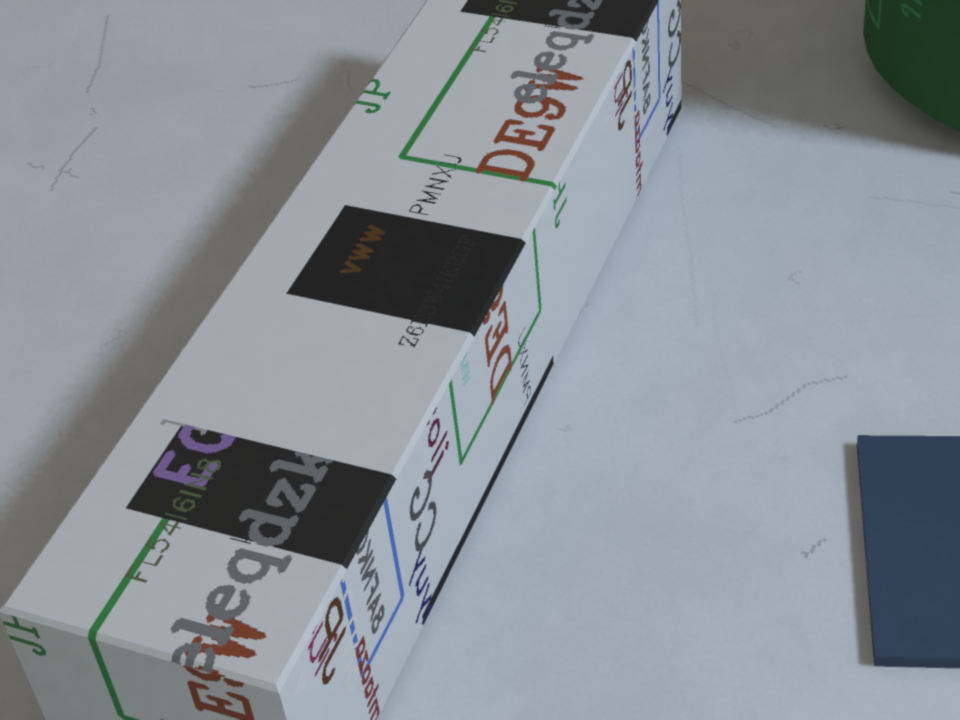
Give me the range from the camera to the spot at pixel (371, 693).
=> It's about 0.289 metres away.
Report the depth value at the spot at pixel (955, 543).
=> Close to 0.307 metres.
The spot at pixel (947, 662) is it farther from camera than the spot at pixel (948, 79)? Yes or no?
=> No
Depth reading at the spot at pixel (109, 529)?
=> Maybe 0.276 metres.
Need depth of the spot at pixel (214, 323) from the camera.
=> Looks like 0.307 metres.
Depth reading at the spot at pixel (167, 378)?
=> Estimated at 0.299 metres.
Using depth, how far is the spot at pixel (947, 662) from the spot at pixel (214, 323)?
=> The distance is about 0.134 metres.
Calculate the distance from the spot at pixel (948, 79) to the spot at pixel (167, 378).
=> Around 0.179 metres, point to point.
